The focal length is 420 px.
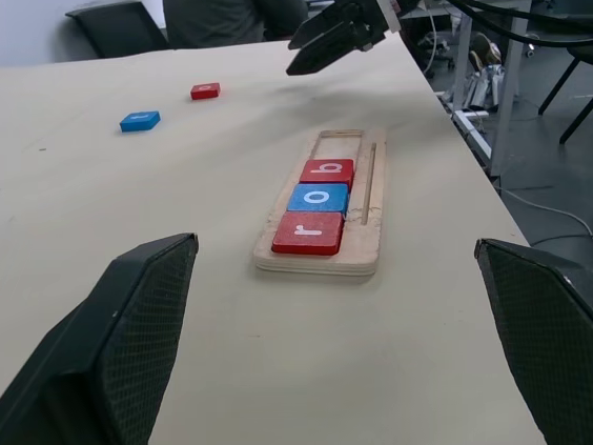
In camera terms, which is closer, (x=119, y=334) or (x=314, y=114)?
(x=119, y=334)

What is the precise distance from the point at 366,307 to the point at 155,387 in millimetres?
112

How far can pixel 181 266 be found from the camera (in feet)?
0.307

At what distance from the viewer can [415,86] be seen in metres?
0.413

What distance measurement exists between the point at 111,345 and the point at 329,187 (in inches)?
7.24

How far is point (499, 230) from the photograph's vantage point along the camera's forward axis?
0.680 feet

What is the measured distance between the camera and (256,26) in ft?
3.961

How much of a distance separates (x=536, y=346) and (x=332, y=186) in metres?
0.168

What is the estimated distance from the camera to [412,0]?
34.5 centimetres

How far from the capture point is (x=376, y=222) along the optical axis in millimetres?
208

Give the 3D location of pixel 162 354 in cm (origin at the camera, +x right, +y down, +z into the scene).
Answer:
(-2.6, 2.5, 7.9)

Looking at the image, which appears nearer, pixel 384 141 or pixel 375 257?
pixel 375 257

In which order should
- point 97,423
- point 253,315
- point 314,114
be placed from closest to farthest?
point 97,423
point 253,315
point 314,114

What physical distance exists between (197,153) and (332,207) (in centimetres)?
16.2

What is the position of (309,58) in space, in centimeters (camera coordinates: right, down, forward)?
(1.3, -15.8, 39.6)

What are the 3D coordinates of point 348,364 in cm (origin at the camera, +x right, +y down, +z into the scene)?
(1.9, 5.1, 14.8)

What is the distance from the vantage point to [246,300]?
0.187 metres

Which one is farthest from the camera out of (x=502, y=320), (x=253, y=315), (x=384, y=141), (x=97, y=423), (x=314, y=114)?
(x=314, y=114)

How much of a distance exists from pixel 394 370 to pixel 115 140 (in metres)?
0.342

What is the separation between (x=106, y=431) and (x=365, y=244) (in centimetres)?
14.6

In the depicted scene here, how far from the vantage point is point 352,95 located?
40.6cm

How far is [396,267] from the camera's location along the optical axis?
19.3cm
